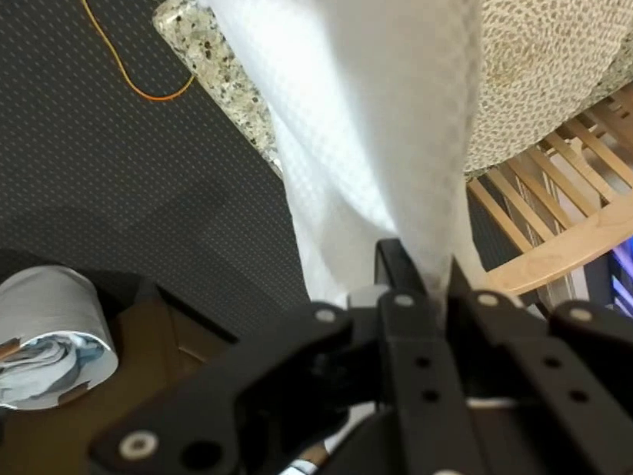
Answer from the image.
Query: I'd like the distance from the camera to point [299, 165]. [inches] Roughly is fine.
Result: 8 inches.
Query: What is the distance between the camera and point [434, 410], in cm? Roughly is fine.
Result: 9 centimetres.
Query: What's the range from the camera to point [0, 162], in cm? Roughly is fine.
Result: 161 centimetres.
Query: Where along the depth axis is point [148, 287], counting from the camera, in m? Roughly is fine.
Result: 2.14 metres.
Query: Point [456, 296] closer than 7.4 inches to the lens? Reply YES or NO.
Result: YES.
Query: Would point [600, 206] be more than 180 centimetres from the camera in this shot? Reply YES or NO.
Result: NO.
